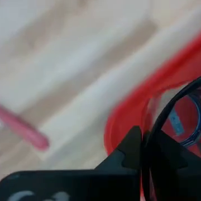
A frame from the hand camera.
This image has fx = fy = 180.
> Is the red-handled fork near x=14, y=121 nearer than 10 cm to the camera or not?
No
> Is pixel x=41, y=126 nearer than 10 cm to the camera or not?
No
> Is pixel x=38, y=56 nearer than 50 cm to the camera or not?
Yes
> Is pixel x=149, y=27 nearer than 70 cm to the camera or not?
Yes
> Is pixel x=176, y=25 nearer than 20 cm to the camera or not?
No
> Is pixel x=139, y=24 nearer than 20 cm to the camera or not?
No
